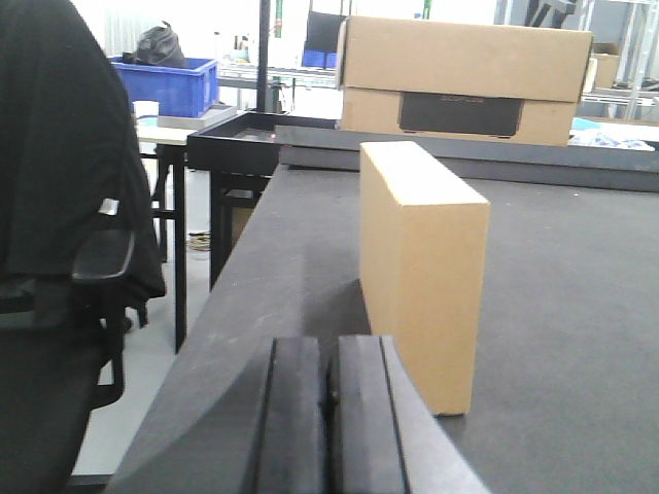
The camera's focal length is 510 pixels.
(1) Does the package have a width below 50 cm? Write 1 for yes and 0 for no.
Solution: 1
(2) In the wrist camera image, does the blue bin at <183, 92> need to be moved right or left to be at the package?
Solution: Right.
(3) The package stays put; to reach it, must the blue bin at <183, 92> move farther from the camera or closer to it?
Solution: Closer.
